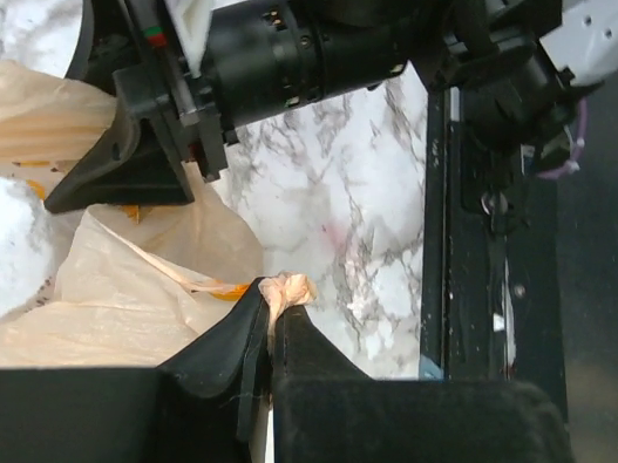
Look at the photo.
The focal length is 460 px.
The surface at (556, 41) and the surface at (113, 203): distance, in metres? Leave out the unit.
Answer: 0.370
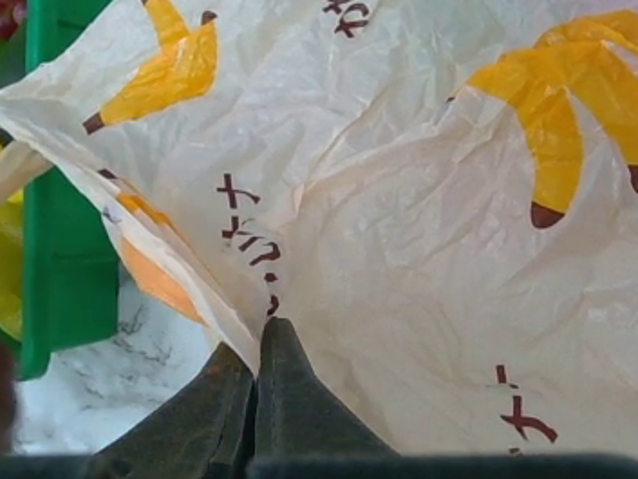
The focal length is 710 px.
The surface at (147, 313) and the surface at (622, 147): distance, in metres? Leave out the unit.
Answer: 0.262
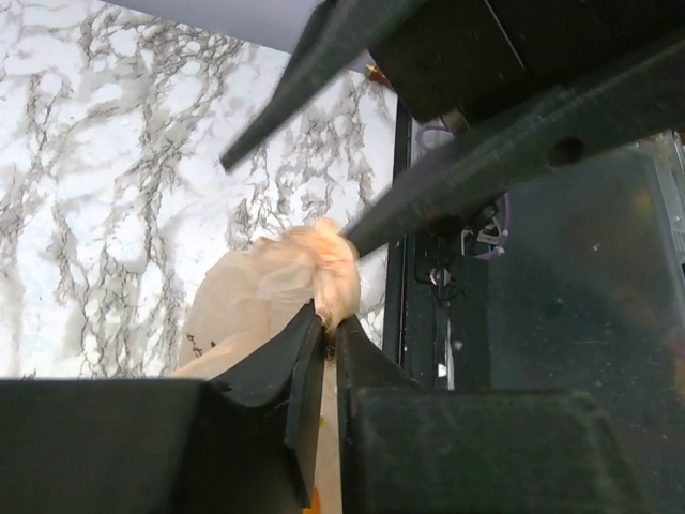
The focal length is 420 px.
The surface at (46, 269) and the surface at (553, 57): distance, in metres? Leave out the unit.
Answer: 0.540
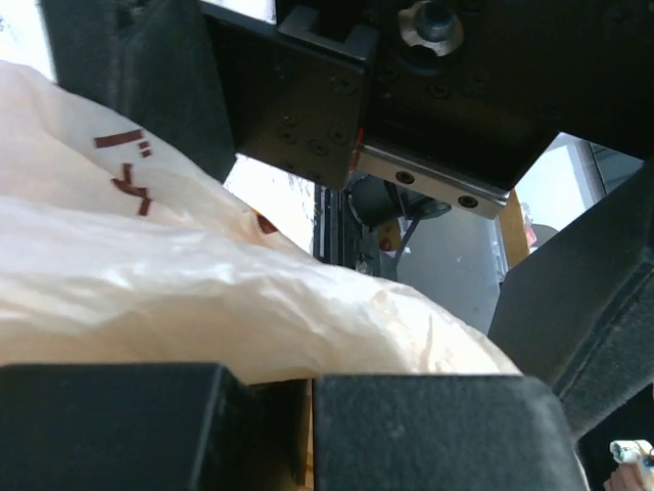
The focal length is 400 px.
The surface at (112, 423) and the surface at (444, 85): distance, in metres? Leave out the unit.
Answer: 0.095
